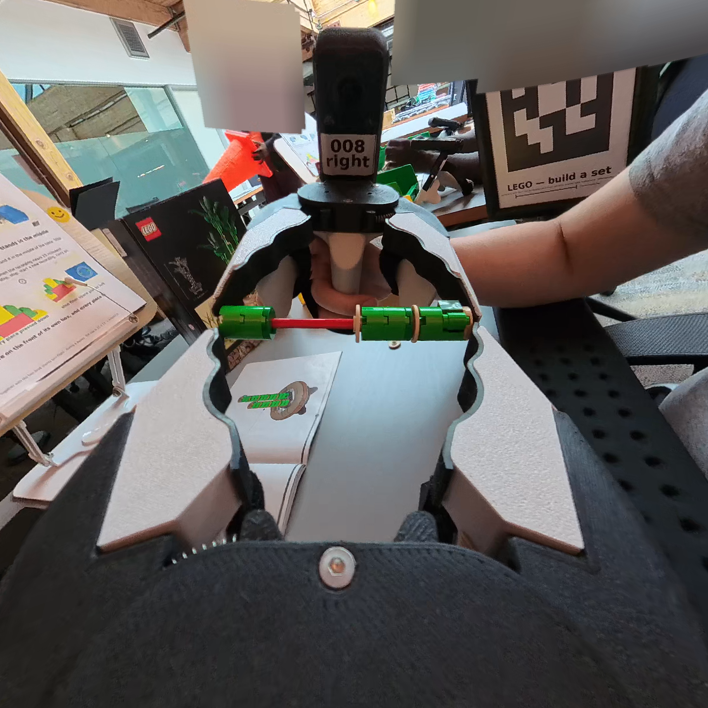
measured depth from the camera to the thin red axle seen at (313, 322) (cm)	14
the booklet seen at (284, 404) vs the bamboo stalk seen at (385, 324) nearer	bamboo stalk
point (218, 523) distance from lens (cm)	7
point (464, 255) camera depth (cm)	35
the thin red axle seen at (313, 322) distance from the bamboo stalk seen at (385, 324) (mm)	33
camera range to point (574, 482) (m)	0.07
